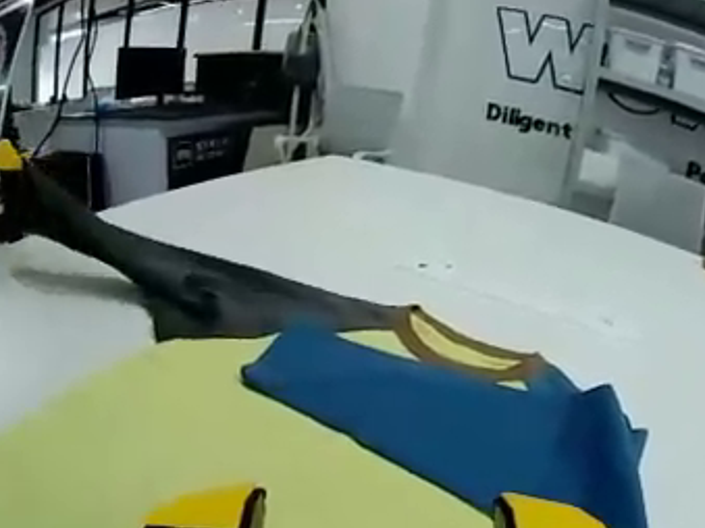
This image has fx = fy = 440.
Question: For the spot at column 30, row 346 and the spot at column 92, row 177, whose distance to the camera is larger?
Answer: the spot at column 92, row 177

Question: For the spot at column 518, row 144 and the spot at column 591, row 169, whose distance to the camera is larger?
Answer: the spot at column 518, row 144

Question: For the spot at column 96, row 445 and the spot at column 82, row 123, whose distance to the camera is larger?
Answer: the spot at column 82, row 123

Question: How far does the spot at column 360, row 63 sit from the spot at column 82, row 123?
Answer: 1.71 m

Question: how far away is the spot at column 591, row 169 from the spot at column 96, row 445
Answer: 2.01 m

